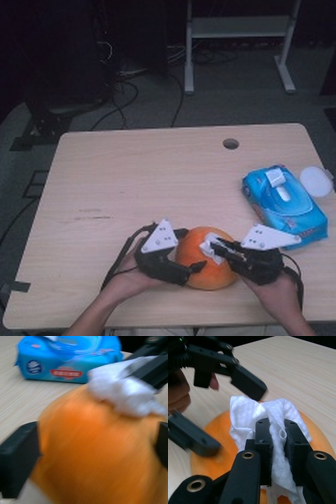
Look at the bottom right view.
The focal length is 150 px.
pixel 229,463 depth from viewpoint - 10 cm
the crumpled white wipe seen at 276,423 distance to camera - 9 cm
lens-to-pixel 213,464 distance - 10 cm
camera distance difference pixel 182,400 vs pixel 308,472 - 12 cm
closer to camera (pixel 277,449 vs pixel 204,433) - Pixel 277,449
